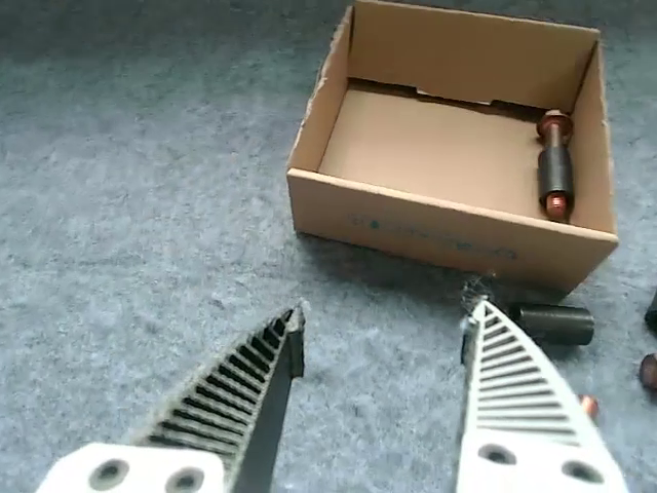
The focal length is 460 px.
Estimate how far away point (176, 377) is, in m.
0.22
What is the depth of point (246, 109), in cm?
32.4
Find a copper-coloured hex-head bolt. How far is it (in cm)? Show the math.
Pixel: (649, 365)
Endpoints: (647, 355), (647, 388)
Span in pixels = 388 - 355 = 33 px
Real span ≈ 1.5 cm
Depth = focal length * real span / span in pixels = 460 * 1.5 / 33 = 20.9 cm
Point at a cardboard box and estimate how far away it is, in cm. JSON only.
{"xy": [414, 158], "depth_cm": 29.3}
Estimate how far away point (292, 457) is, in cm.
20.4
